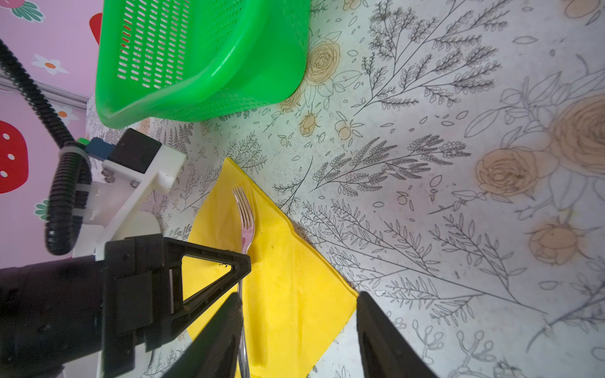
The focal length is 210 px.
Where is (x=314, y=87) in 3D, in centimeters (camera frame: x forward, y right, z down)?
(19.9, 1.5, -8.5)

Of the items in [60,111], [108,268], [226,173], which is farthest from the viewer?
[60,111]

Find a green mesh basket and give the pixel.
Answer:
(202, 65)

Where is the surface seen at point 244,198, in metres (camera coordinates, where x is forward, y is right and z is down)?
(0.229, -0.059, 0.015)

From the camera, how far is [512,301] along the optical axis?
4.55 inches

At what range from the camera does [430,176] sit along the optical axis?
0.142 meters

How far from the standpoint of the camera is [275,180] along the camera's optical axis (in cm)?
21.4

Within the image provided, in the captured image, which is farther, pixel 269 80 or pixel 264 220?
pixel 264 220

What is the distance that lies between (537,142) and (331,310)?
6.47 inches

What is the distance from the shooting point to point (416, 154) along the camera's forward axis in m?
0.148

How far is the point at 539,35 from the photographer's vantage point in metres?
0.120

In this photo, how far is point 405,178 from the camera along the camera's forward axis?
0.150 metres

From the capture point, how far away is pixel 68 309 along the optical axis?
116mm

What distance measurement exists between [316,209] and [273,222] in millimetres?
47

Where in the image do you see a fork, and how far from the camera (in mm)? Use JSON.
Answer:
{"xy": [246, 216], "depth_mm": 225}

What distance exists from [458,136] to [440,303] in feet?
0.326

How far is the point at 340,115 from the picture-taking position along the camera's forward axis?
18.2 centimetres

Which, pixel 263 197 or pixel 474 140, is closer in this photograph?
pixel 474 140

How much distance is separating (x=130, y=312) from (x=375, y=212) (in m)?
0.161
